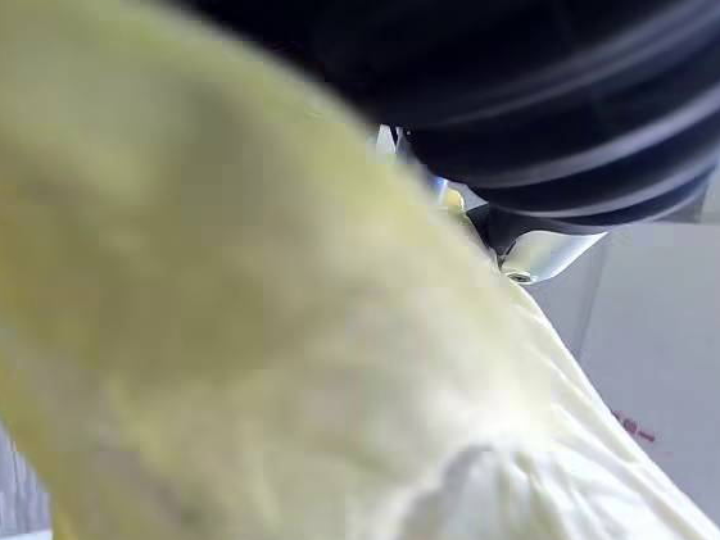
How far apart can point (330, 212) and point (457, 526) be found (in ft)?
0.189

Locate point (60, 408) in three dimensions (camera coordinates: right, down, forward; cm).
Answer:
(-4.8, 2.2, 6.1)

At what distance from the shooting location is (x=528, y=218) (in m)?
0.082

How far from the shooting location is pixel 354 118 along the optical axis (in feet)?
0.216

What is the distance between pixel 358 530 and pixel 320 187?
2.41 inches

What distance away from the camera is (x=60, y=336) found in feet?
0.195

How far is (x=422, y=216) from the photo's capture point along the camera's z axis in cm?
7.4

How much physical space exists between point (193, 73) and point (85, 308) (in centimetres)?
4.1

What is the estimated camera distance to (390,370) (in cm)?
7.7

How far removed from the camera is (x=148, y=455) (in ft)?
0.206

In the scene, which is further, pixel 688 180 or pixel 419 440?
pixel 688 180

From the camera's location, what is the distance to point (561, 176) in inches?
2.11

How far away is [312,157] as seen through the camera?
69 mm

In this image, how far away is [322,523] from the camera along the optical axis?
6.1 cm

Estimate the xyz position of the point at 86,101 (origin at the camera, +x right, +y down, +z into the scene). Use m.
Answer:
(-0.054, -0.033, 0.077)

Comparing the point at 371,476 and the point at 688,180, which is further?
the point at 688,180

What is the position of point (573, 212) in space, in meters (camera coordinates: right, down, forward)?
(0.033, -0.009, 0.061)

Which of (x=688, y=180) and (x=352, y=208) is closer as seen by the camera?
(x=352, y=208)

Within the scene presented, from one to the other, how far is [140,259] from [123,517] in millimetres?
41
